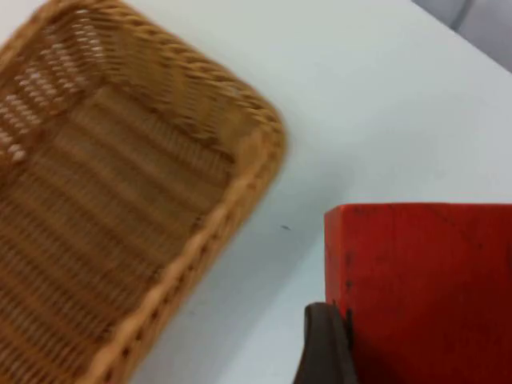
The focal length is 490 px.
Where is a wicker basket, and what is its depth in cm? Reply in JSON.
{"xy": [139, 154], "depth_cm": 35.7}
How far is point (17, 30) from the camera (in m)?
0.324
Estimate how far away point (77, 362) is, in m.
0.316
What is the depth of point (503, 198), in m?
0.359
